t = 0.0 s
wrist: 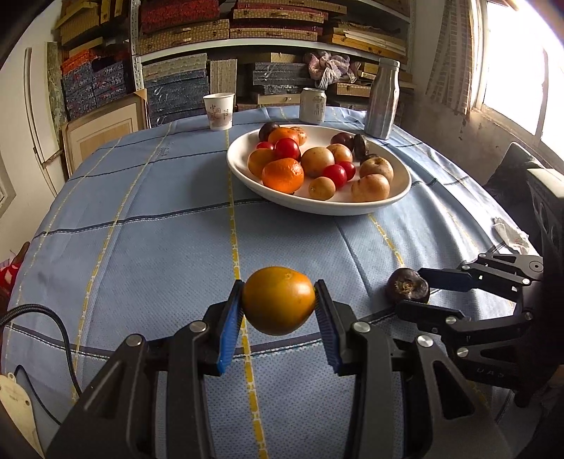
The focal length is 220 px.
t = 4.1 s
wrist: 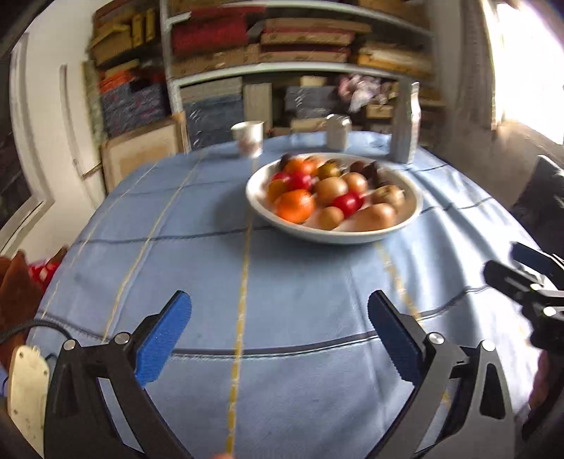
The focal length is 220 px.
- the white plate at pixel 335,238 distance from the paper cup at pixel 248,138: 0.370m
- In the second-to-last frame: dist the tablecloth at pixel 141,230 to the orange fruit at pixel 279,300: 0.196m
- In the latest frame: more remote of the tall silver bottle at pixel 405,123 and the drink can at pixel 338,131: The drink can
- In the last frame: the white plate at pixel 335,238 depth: 0.216m
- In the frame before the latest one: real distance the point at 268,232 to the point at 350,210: 0.082m
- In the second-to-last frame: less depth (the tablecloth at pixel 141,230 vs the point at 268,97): The tablecloth at pixel 141,230
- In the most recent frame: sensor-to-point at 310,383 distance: 0.132m
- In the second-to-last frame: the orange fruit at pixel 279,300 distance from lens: 0.094m
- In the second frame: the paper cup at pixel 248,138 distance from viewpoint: 0.477m
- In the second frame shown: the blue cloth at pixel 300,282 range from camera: 0.210m
